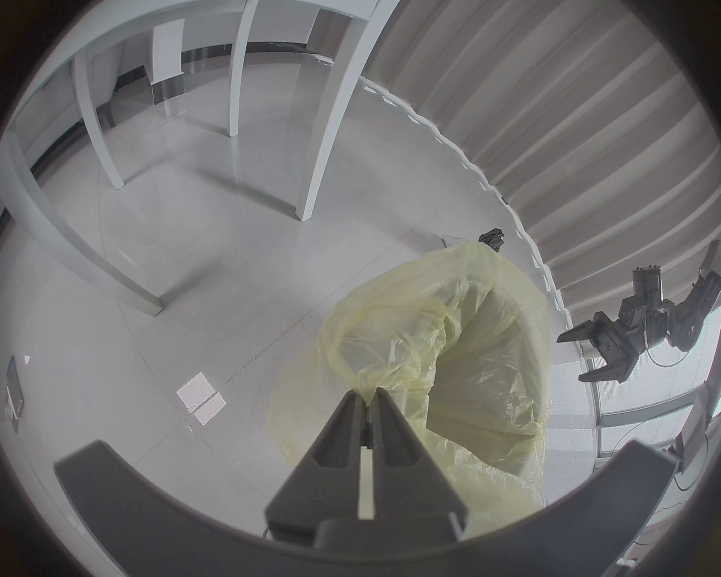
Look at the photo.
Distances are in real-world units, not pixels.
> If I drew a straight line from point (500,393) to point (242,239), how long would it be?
457 mm
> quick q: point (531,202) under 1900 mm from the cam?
yes
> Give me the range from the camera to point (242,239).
330 mm
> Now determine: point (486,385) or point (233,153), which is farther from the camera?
point (233,153)
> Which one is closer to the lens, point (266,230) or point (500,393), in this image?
point (500,393)
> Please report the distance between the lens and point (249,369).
270 mm
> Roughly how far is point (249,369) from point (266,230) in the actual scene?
259 mm
